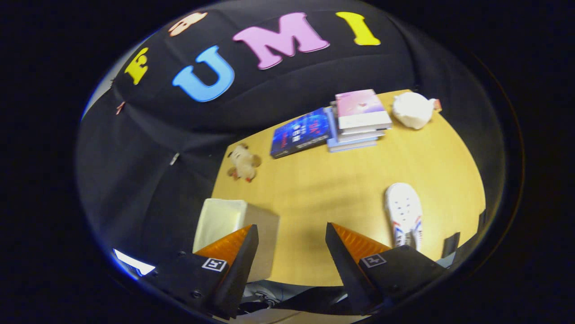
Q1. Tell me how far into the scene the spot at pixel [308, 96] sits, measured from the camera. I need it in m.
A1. Roughly 0.649 m from the viewpoint.

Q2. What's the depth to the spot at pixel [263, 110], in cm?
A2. The spot at pixel [263, 110] sits about 72.5 cm away.

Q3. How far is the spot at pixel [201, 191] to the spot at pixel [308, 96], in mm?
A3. Best guess: 999 mm.

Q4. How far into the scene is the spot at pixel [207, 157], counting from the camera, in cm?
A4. Around 100.0 cm.

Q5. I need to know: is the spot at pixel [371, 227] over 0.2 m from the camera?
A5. yep

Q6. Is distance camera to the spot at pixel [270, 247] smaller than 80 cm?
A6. yep

